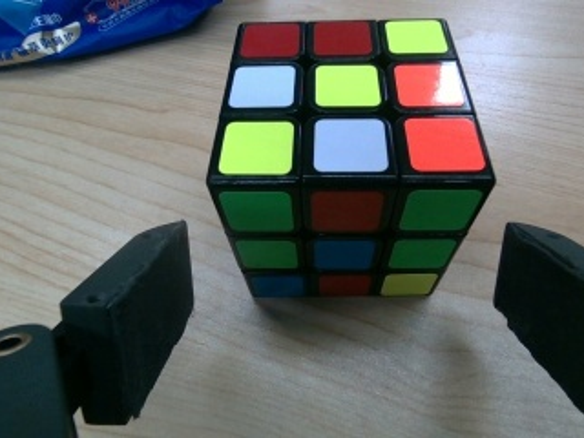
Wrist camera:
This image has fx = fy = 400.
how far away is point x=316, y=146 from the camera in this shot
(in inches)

Maybe 3.2in.

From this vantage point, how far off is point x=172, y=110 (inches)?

The camera is 6.9in from point x=172, y=110.

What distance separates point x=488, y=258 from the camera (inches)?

It's roughly 4.9in from the lens.

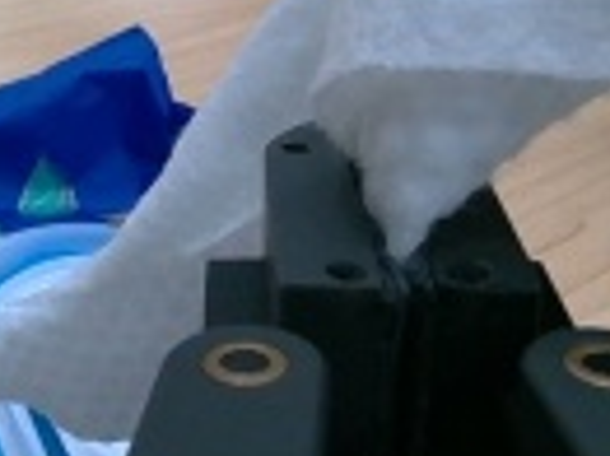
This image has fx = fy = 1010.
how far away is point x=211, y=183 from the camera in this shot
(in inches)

Maybe 4.7in.

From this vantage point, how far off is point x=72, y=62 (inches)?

The camera is 10.4in from point x=72, y=62.

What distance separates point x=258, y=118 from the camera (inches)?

It's roughly 4.4in from the lens.

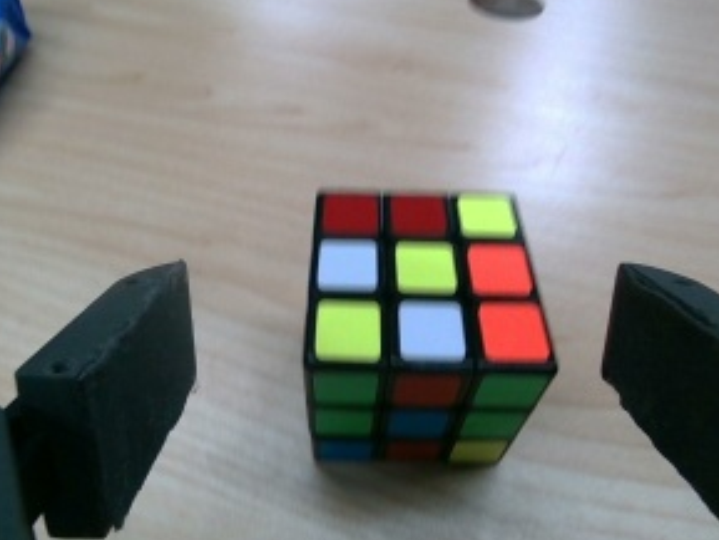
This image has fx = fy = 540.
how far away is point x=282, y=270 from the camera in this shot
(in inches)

Maybe 8.1in.

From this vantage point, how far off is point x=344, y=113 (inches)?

The camera is 10.6in from point x=344, y=113.

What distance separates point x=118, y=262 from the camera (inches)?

It's roughly 8.1in from the lens.

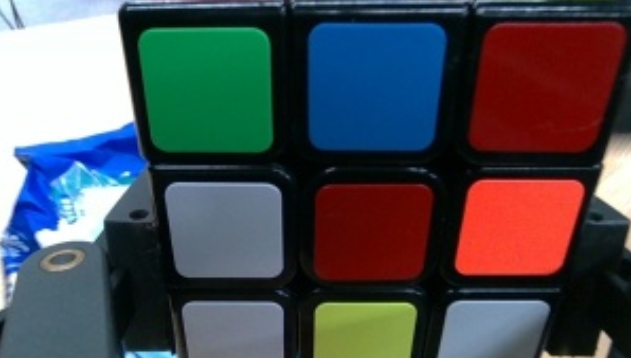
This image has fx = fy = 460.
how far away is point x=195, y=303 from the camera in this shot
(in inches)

Maybe 3.0in.

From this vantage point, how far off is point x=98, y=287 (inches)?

The camera is 2.5in from point x=98, y=287.

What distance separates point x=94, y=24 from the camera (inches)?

It's roughly 16.8in from the lens.

